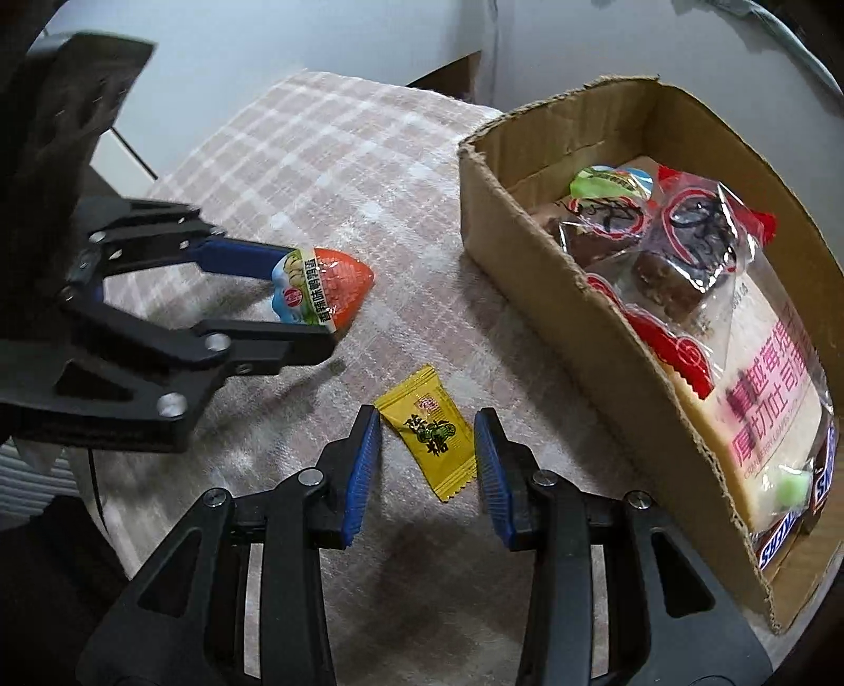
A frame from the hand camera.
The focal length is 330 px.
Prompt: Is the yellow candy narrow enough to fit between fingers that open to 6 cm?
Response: yes

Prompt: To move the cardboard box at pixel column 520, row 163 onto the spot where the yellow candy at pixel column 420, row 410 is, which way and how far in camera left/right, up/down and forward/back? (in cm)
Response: 4.1 left, 10.1 down, 0.9 forward

